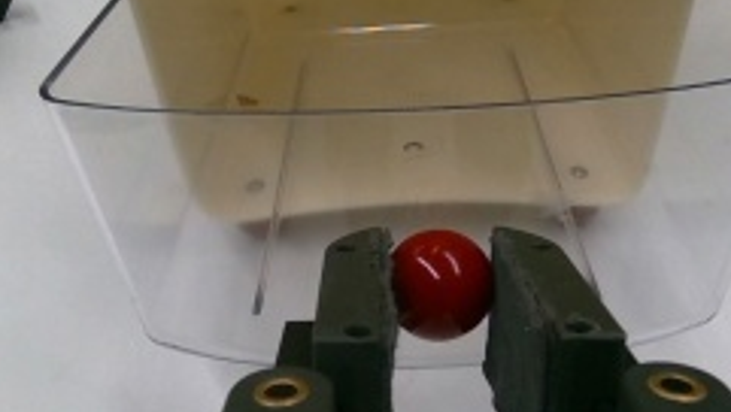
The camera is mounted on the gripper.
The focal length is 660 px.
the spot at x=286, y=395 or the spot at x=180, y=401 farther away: The spot at x=180, y=401.
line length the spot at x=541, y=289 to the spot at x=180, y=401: 0.110 m.
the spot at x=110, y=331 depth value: 0.180 m.
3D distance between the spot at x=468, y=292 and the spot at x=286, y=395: 0.037 m.
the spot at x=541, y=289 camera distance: 0.083 m.
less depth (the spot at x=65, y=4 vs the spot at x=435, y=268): The spot at x=435, y=268.
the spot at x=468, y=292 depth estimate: 0.097 m.
